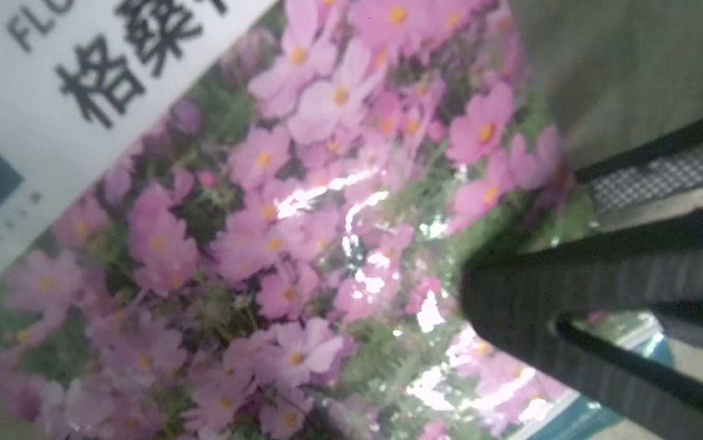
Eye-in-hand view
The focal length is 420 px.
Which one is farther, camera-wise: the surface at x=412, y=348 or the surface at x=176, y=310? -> The surface at x=412, y=348.
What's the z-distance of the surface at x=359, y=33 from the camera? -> About 0.076 metres.
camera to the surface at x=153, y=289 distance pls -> About 0.071 metres.
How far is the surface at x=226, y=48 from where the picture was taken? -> About 0.063 metres.
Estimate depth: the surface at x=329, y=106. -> About 0.073 metres.
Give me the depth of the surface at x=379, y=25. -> About 0.077 metres.
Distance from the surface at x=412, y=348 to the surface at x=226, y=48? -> About 0.075 metres.
